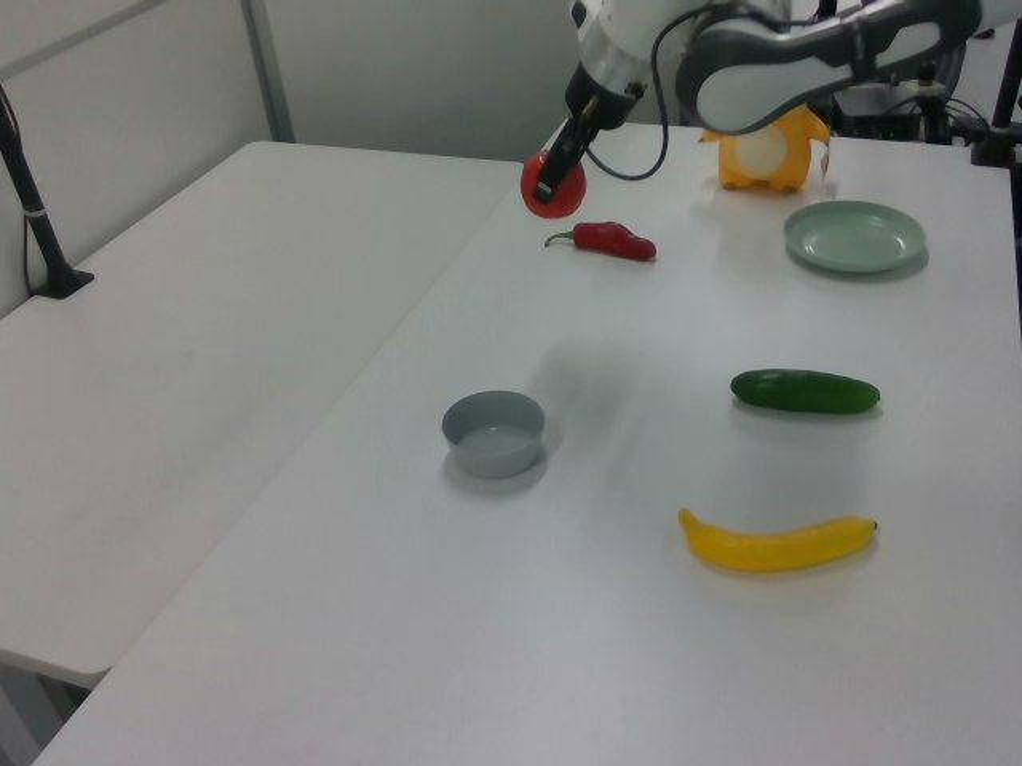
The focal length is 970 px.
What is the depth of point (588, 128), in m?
1.051
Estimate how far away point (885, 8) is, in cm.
83.0
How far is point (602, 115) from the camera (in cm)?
103.6
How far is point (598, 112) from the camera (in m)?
1.033
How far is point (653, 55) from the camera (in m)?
0.965
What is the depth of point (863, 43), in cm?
83.9
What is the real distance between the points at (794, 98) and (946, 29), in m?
0.132
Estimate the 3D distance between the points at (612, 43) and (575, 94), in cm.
8.3
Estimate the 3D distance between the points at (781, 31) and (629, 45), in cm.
14.4
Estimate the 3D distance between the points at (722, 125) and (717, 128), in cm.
0.7
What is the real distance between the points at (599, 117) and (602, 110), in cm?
0.9
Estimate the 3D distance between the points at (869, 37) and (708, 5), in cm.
16.9
